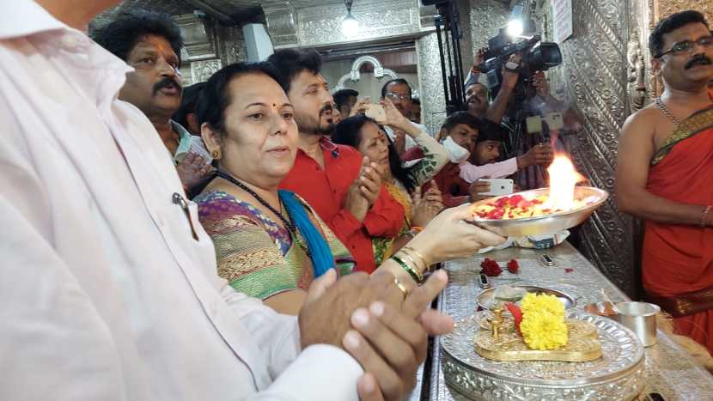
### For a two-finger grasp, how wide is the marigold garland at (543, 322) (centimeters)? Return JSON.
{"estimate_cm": 8}

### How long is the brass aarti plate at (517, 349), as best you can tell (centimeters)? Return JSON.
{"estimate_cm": 22}

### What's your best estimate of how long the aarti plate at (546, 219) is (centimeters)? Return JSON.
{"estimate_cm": 26}

